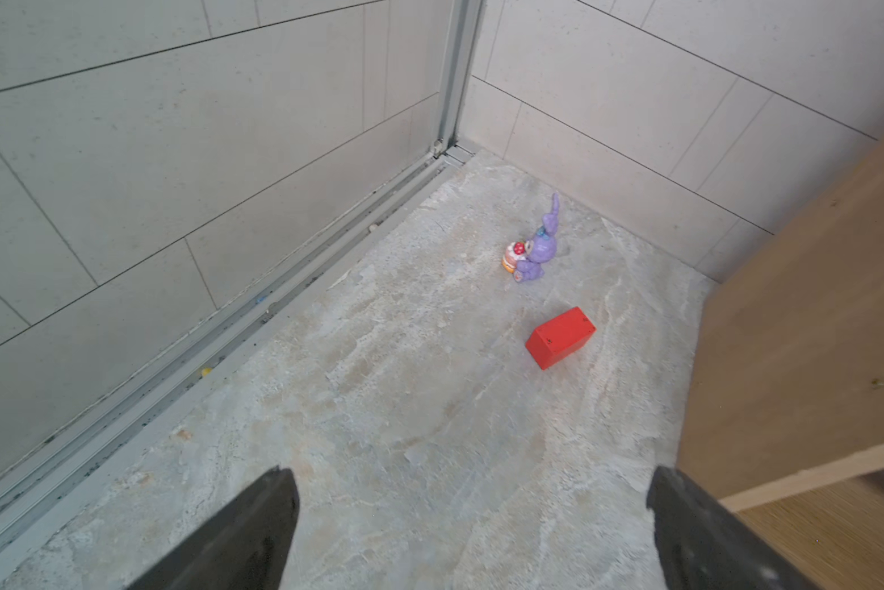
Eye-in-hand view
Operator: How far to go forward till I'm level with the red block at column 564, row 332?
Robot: Something like 21.4 centimeters.
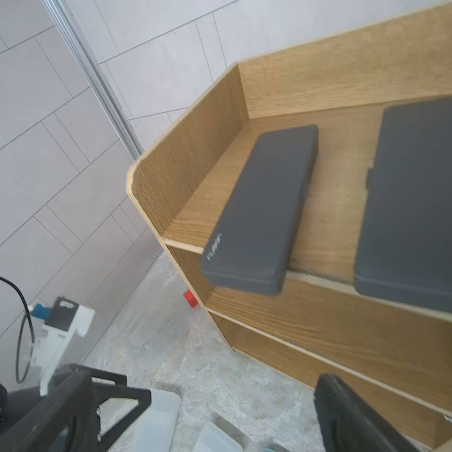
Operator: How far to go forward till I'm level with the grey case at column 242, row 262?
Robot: Something like 10.9 centimeters.
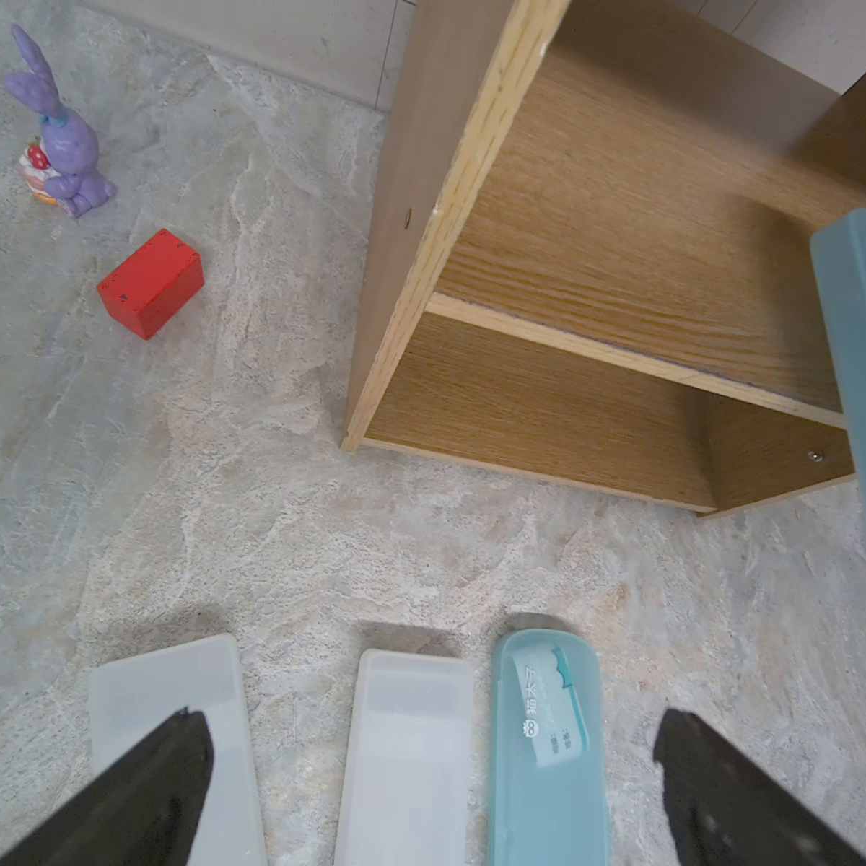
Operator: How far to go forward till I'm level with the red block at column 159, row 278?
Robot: Something like 24.9 centimeters.
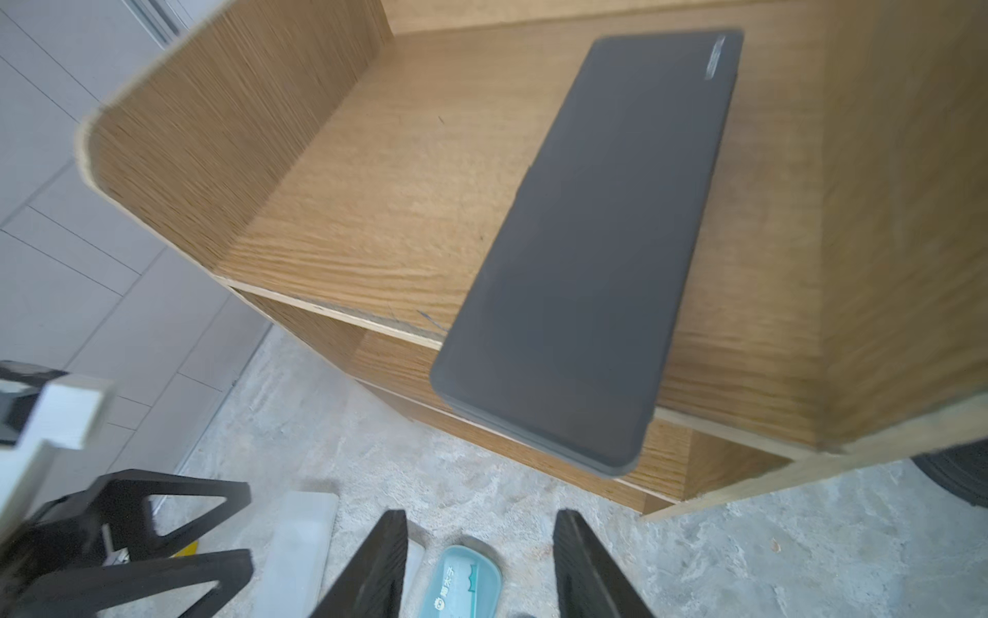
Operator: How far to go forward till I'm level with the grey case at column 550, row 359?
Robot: Something like 3.5 centimeters.
